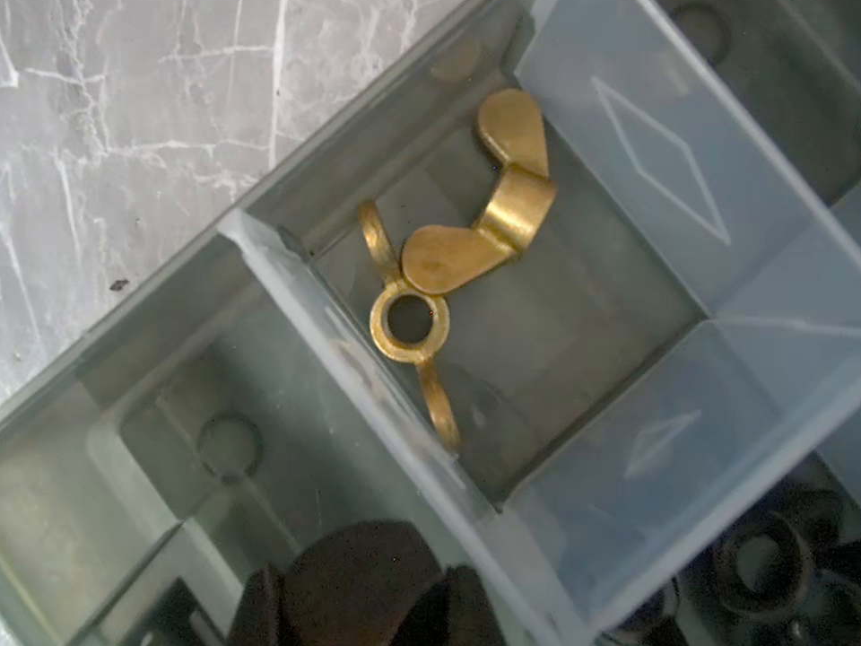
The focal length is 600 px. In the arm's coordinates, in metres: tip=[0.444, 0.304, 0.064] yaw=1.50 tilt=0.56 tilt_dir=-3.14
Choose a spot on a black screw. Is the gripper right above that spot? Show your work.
Black screw: pixel (360, 635)
Where the gripper would land: (361, 602)
Offset right in the picture ~ 0.001 m
Offset up in the picture ~ 0.002 m
Picture right, in the arm's axes = (cos(yaw), sin(yaw)) = (cos(1.50), sin(1.50)) = (0.071, 0.997)
Picture up, in the arm's axes = (-sin(yaw), cos(yaw)) = (-0.997, 0.071)
Move = offset right * picture right + offset up * picture up = 0.001 * (0.071, 0.997) + 0.002 * (-0.997, 0.071) = (-0.002, 0.001) m
New position = tip + move = (0.444, 0.304) + (-0.002, 0.001) = (0.442, 0.305) m
Distance to move = sqrt((-0.002)**2 + 0.001**2) = 0.002 m
Lined up (within 0.02 m)? 0.002 < 0.02, so yes
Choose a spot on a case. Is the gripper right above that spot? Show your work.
Case: pixel (11, 575)
Where the gripper would land: (361, 602)
Offset right in the picture ~ -0.055 m
Offset up in the picture ~ 0.003 m
Picture right, in the arm's axes = (cos(yaw), sin(yaw)) = (cos(1.50), sin(1.50)) = (0.071, 0.997)
Picture up, in the arm's axes = (-sin(yaw), cos(yaw)) = (-0.997, 0.071)
Move = offset right * picture right + offset up * picture up = -0.055 * (0.071, 0.997) + 0.003 * (-0.997, 0.071) = (-0.007, -0.055) m
New position = tip + move = (0.444, 0.304) + (-0.007, -0.055) = (0.437, 0.249) m
Distance to move = sqrt((-0.007)**2 + (-0.055)**2) = 0.055 m
Lined up (within 0.02 m)? 0.055 >= 0.02, so no
